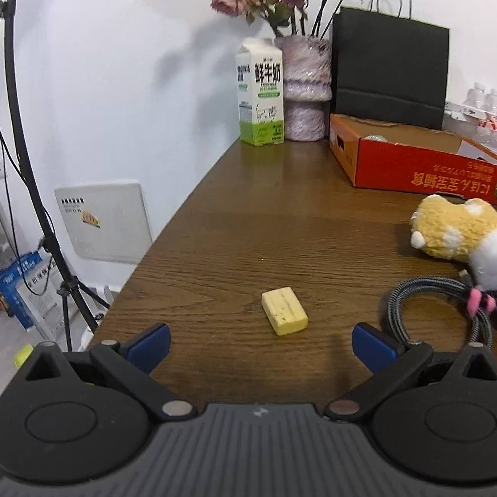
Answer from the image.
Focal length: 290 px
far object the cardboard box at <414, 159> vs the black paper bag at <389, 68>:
black paper bag
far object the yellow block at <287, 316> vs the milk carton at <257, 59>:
milk carton
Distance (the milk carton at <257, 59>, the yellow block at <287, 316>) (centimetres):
50.0
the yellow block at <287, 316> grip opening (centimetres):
2.3
